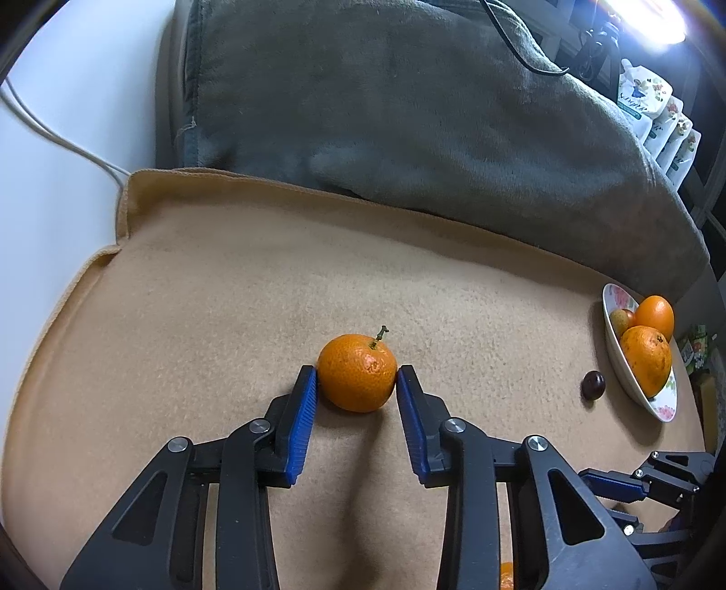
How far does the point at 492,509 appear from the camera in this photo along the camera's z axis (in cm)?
4.4

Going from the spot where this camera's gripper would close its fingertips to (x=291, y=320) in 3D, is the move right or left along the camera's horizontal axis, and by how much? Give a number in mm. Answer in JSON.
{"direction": "left", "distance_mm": 35}

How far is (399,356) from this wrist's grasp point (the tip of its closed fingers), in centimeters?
2.9

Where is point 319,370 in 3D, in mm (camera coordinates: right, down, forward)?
(-16, 29, 116)

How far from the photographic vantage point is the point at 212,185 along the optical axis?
0.172 meters

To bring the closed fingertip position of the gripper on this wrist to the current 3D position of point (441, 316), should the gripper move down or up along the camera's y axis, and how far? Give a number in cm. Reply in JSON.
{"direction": "up", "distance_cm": 2.5}

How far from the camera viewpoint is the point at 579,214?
183 millimetres

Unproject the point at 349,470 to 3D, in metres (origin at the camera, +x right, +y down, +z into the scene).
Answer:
(-0.004, 0.073, 0.106)

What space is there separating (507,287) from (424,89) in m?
0.163

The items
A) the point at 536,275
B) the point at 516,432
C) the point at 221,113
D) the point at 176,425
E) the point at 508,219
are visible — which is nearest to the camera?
the point at 176,425

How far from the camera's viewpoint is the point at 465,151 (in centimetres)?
16.5

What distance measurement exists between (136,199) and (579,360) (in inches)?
14.70

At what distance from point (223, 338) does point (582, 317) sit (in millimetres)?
302

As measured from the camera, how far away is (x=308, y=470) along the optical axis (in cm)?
10.2

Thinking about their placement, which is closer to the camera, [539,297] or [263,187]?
[263,187]

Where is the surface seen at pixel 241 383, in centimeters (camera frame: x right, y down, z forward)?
(-5.4, 3.8, 11.9)

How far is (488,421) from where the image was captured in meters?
0.132

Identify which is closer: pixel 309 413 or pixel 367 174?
pixel 309 413

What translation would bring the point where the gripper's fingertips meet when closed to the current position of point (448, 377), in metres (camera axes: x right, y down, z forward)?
(0.050, 0.007, 0.015)

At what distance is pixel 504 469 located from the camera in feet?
0.208

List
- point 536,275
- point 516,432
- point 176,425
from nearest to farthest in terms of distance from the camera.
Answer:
point 176,425 → point 516,432 → point 536,275

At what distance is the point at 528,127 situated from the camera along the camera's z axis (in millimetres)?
148

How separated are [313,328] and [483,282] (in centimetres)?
13.5

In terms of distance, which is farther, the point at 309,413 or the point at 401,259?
the point at 401,259

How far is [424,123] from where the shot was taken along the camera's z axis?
0.519ft

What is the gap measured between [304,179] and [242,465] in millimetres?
196

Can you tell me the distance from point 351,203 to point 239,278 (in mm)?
102
